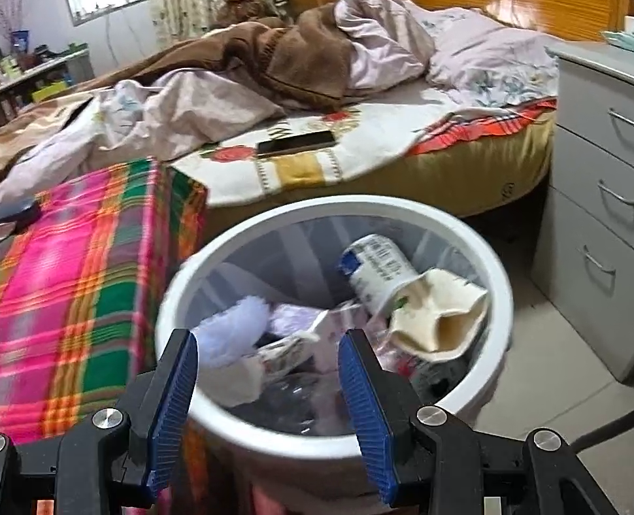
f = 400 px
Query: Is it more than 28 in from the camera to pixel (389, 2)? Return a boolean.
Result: True
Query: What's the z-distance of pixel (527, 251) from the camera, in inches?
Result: 40.0
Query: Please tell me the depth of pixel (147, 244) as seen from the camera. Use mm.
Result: 367
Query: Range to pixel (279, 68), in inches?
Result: 35.3
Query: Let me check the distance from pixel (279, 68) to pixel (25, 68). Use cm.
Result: 222.9
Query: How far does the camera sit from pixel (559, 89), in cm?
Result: 63.2
